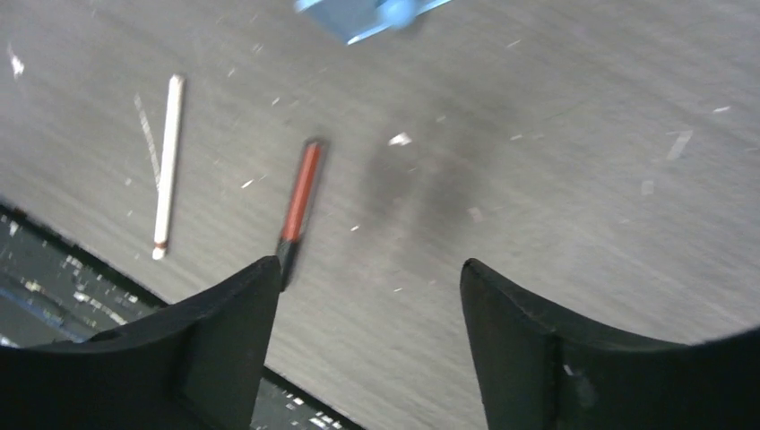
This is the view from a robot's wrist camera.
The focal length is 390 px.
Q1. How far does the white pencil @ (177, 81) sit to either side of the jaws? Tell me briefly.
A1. From here, 12.5 centimetres left.

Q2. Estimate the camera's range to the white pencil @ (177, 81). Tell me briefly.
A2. Roughly 25.0 centimetres from the viewpoint.

